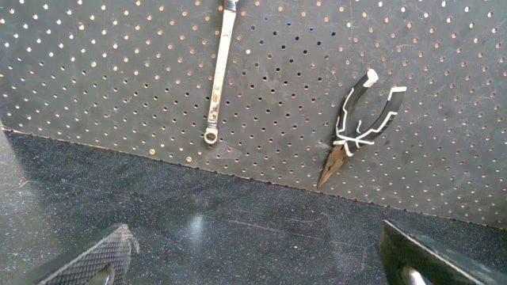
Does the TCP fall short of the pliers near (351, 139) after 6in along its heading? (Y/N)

Y

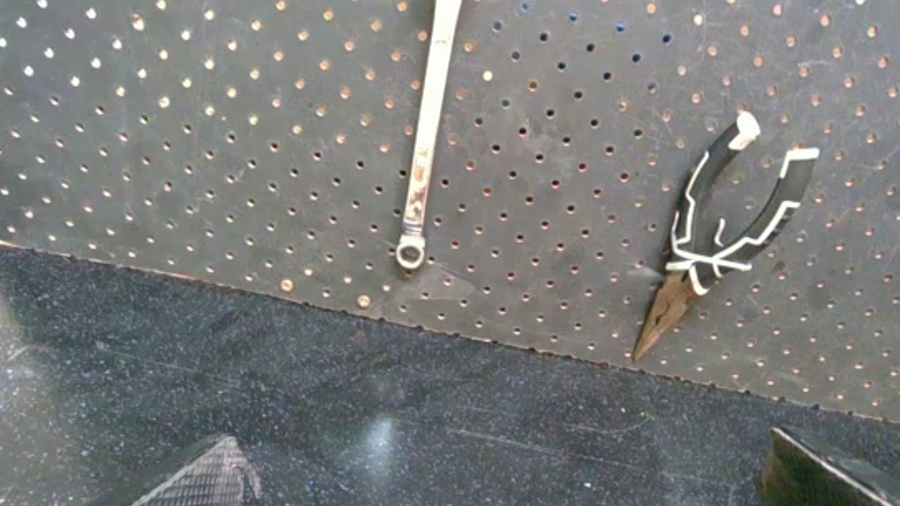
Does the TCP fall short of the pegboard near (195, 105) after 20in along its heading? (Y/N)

N

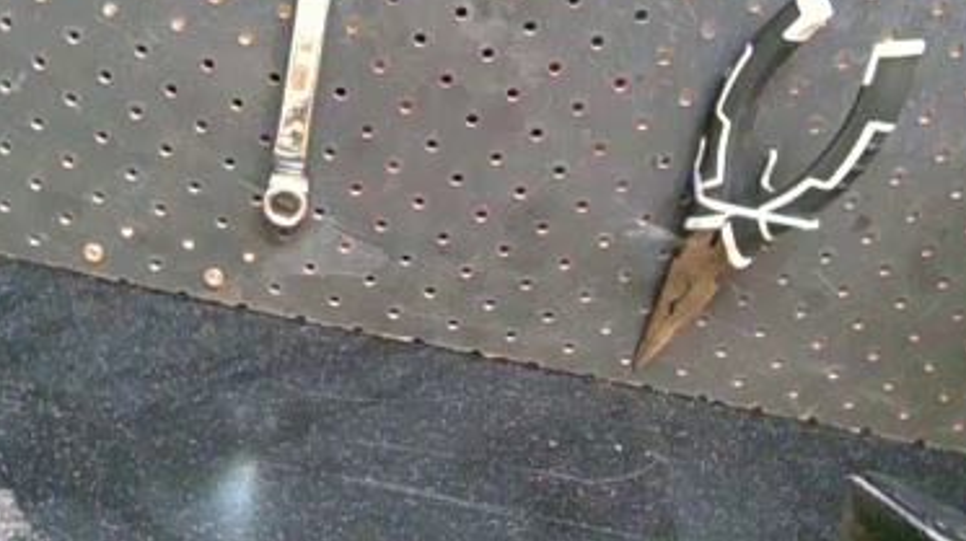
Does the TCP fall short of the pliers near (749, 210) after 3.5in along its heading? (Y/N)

Y

